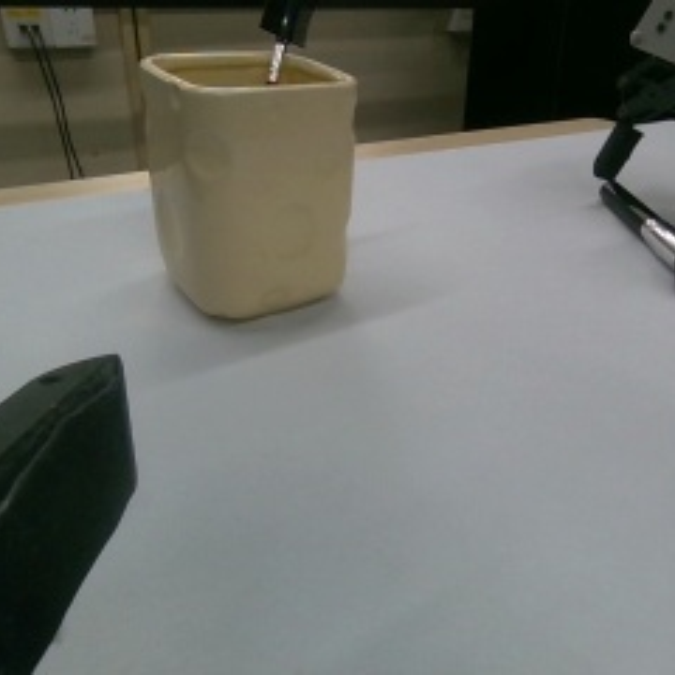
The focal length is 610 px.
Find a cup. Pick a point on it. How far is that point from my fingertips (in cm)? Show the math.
Where the fingertips would meet: at (407, 377), depth: about 11.4 cm
Cup: at (248, 136), depth: about 24.5 cm
Ahead = object depth - fingertip depth = 24.5 - 11.4 = 13.1 cm
Right of the fingertips: about -5.3 cm
Down from the fingertips: about -8.8 cm
Distance = sqrt(ahead^2 + right^2 + down^2) = sqrt(13.1^2 + (-5.3)^2 + (-8.8)^2) = 16.6 cm
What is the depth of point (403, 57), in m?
1.771
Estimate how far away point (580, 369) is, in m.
0.285
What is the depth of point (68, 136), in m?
1.368
